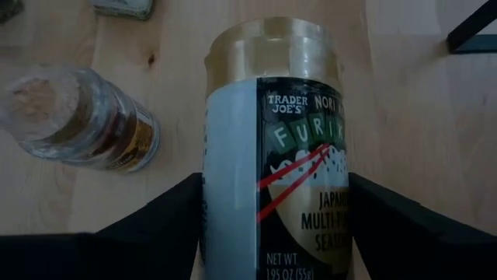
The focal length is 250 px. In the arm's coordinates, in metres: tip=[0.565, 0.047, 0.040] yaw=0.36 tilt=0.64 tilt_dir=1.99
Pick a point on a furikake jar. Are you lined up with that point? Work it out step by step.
Furikake jar: at (271, 168)
Where the gripper would land, going straight down: (275, 183)
Offset right in the picture: about -0.003 m
Offset up in the picture: about 0.000 m
Picture right, in the arm's axes = (cos(yaw), sin(yaw)) = (cos(0.36), sin(0.36)) = (0.936, 0.352)
Picture up, in the arm's axes = (-sin(yaw), cos(yaw)) = (-0.352, 0.936)
Move = offset right * picture right + offset up * picture up = -0.003 * (0.936, 0.352) + 0.000 * (-0.352, 0.936) = (-0.003, -0.001) m
Goal = tip + move = (0.565, 0.047) + (-0.003, -0.001) = (0.562, 0.046) m
Length of the move = sqrt((-0.003)^2 + (-0.001)^2) = 0.003 m
Lined up (within 0.02 m)? 0.003 < 0.02, so yes
